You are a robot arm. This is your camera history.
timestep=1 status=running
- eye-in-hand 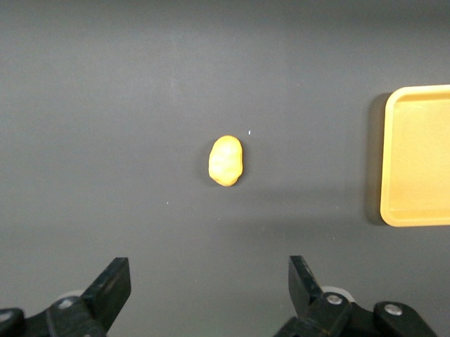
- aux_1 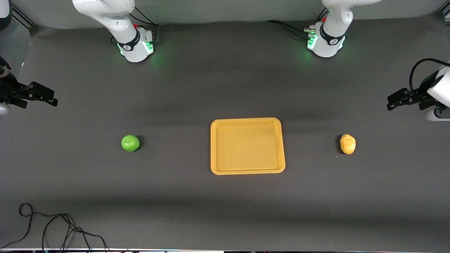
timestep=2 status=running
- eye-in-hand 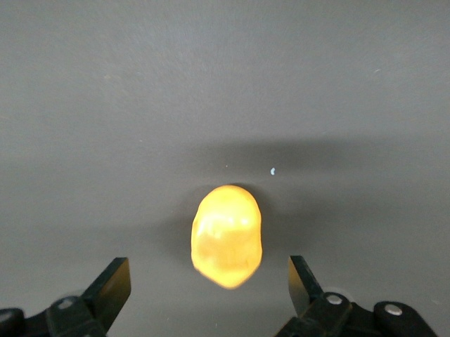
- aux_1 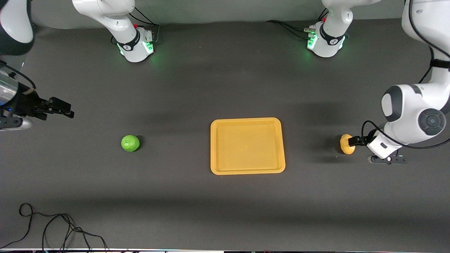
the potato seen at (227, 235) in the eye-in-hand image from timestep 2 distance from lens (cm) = 21.3
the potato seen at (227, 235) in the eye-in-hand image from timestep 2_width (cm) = 5.7
